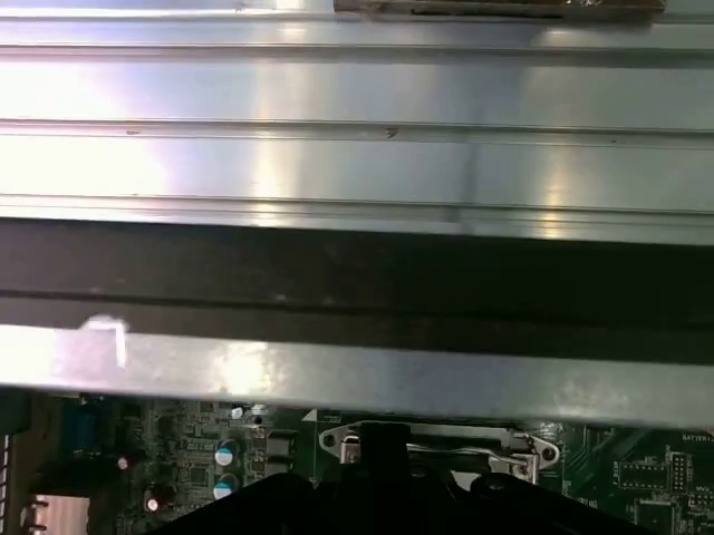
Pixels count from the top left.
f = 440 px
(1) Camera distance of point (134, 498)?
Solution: Close to 20.1 cm.
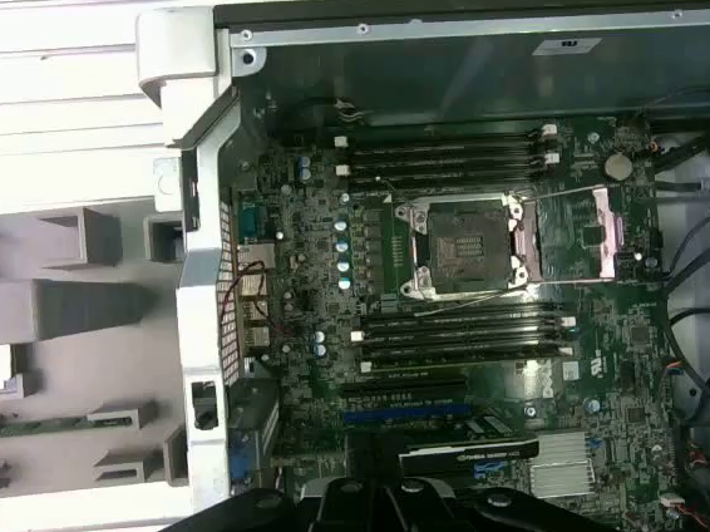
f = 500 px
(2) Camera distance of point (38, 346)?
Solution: Close to 35.6 cm.
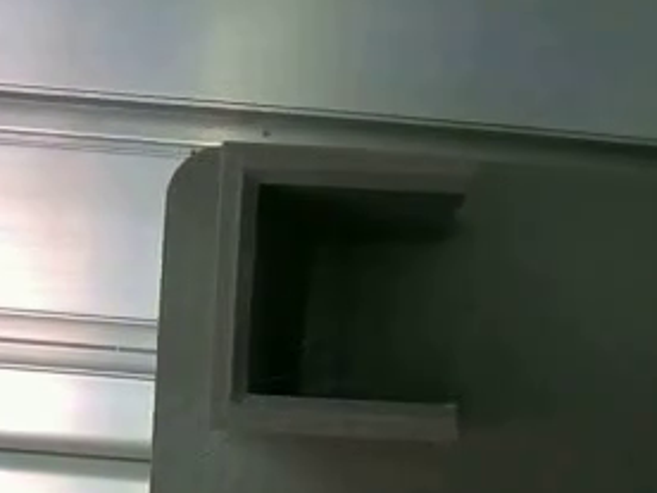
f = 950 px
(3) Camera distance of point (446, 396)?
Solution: Close to 15.9 cm.
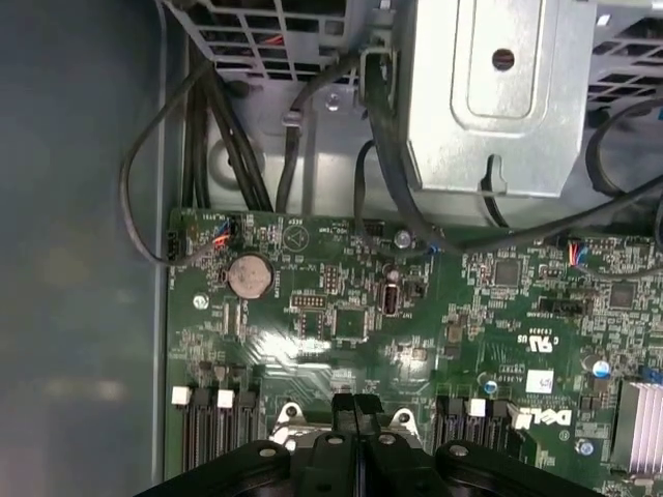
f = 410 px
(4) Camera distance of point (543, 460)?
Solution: Close to 21.0 cm.
